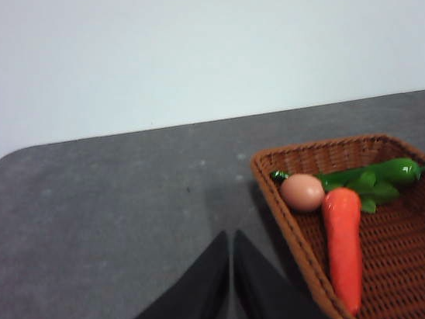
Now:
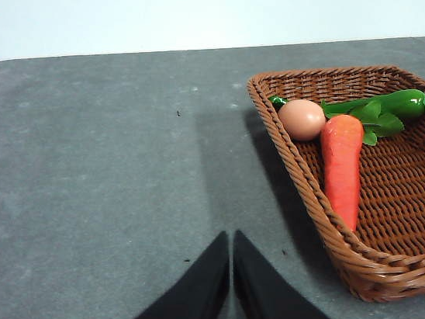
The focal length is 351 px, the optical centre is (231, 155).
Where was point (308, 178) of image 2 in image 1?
[310, 261]
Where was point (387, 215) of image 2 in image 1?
[390, 286]
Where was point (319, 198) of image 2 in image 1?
[322, 282]
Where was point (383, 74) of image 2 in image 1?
[375, 142]
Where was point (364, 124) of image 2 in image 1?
[362, 194]
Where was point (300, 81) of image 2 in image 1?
[298, 154]
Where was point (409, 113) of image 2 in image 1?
[402, 181]
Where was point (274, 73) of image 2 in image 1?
[273, 149]
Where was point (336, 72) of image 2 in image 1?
[330, 144]
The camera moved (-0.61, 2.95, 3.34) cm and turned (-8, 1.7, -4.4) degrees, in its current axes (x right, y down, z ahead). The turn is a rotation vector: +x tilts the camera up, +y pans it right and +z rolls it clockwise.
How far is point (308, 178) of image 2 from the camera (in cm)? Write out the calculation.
Same point in image 1: (310, 261)
Lens distortion: small
Corrected for the turn = (310, 261) rotated by (8, -1.7, 4.4) degrees = (291, 214)
Disparity in y = 214 - 178 = 36 px
Pixels from centre = 214 - 155 = 59 px
Depth = (focal length * move down - pixels from centre * move ahead) / disparity = (351 * 2.95 - 59 * 3.34) / 36 = (1035.45 - 197.06) / 36 = 838.39 / 36 = 23.3 cm
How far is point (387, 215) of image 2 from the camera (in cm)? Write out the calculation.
Same point in image 1: (390, 286)
Lens distortion: small
Corrected for the turn = (390, 286) rotated by (8, -1.7, 4.4) degrees = (363, 242)
Disparity in y = 242 - 215 = 27 px
Pixels from centre = 242 - 155 = 87 px
Depth = (focal length * move down - pixels from centre * move ahead) / disparity = (351 * 2.95 - 87 * 3.34) / 27 = (1035.45 - 290.58) / 27 = 744.87 / 27 = 27.6 cm
